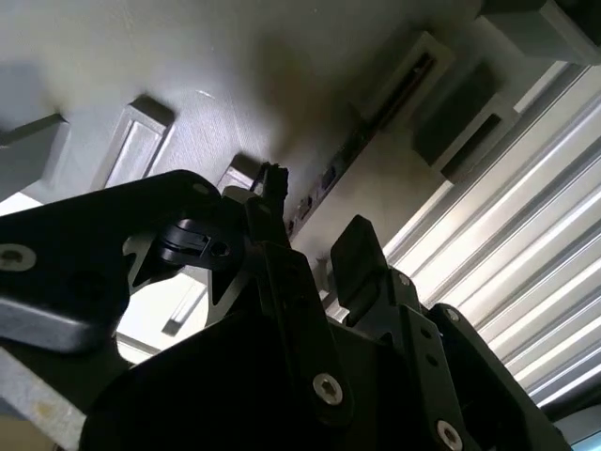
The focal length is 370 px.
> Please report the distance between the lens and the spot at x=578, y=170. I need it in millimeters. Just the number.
181
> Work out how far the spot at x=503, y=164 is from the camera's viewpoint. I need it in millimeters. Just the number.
180
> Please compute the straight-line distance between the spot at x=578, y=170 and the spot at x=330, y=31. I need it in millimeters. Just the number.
140
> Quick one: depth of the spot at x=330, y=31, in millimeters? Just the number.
144
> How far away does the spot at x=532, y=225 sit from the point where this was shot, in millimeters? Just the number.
197
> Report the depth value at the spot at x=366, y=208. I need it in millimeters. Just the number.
181
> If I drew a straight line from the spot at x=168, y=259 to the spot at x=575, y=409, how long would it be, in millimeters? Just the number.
315
